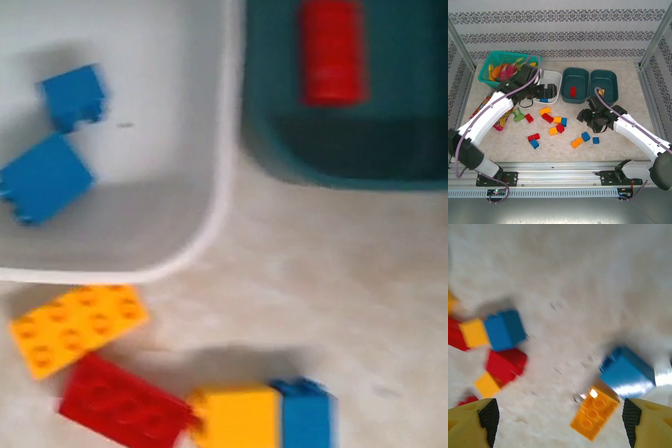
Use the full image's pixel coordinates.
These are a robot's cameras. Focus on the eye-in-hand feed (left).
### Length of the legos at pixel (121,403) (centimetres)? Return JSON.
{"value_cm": 6.3}

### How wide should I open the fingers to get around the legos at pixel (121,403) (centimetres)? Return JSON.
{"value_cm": 3.3}

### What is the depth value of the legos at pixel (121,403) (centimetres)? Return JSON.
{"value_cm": 28.7}

